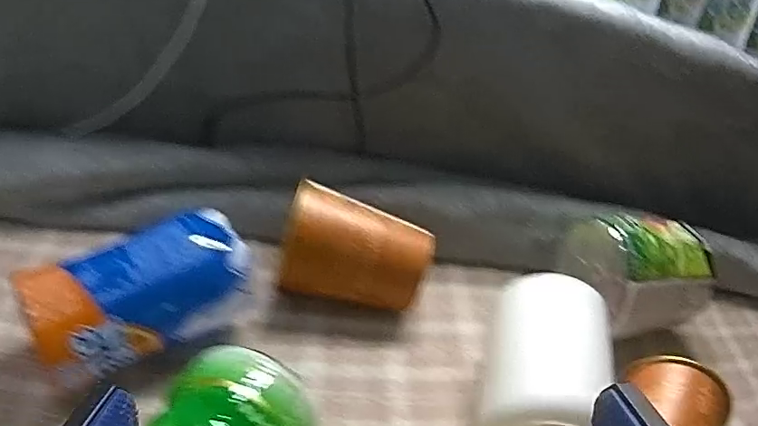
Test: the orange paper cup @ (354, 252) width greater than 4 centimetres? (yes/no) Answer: yes
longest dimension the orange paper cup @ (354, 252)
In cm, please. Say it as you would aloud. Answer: eight centimetres
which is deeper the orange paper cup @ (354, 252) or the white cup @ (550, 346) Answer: the orange paper cup
